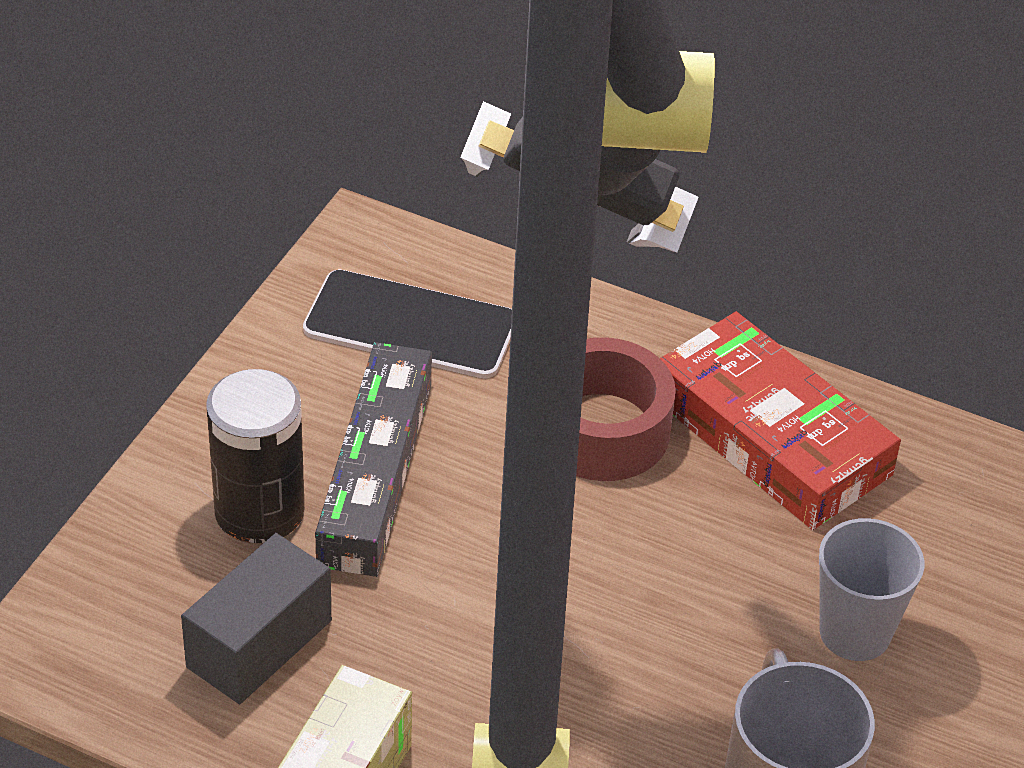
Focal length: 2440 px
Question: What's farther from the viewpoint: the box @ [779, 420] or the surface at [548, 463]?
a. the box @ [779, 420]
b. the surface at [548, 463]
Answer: a. the box @ [779, 420]

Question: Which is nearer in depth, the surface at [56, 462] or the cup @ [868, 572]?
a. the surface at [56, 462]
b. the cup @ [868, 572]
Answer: b. the cup @ [868, 572]

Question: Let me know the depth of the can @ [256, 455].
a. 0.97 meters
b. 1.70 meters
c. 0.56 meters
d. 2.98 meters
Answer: b. 1.70 meters

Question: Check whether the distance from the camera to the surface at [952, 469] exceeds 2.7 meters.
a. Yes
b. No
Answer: b. No

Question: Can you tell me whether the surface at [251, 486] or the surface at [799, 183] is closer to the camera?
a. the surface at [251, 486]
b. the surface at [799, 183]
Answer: a. the surface at [251, 486]

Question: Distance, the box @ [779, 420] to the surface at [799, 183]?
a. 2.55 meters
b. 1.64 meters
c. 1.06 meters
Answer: b. 1.64 meters

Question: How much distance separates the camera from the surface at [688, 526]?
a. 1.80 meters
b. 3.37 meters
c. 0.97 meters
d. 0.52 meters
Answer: a. 1.80 meters

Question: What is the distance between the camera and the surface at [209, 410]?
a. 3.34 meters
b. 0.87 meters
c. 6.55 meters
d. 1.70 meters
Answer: d. 1.70 meters

